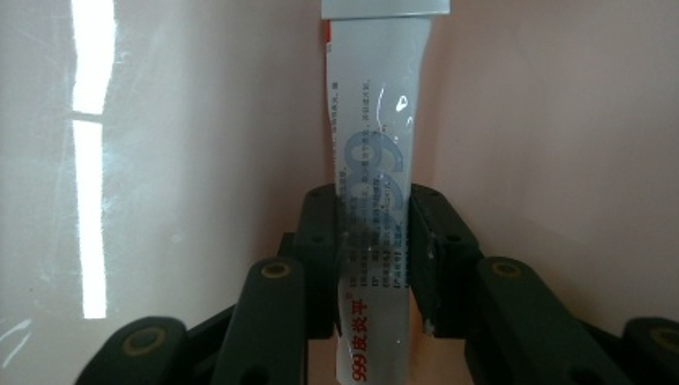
distance camera the spot at (541, 288)
(Unit: mm) Format: JSON -> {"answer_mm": 66}
Need depth of the white ointment tube @ (376, 143) from the camera. (Unit: mm) Format: JSON -> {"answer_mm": 91}
What's the distance between the white ointment tube @ (376, 143) and the spot at (403, 346)? (Unit: mm) Format: JSON -> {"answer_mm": 58}
How big is the depth gap between the spot at (544, 70) and the spot at (163, 255)? (Unit: mm) Format: JSON -> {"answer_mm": 42}
Estimate the distance between the camera and the spot at (12, 301). (Unit: mm) Format: JSON -> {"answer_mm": 97}
Range to the spot at (579, 197)? (Unit: mm) Format: JSON -> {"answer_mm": 178}
